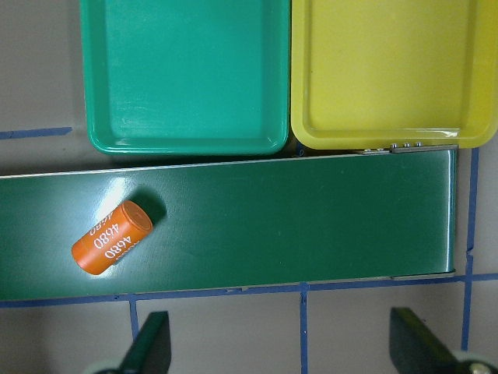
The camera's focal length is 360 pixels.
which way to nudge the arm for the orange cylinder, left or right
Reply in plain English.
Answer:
It's left for the orange cylinder.
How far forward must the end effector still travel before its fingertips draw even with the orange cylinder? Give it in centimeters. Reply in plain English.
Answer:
Approx. 24.1 centimeters.
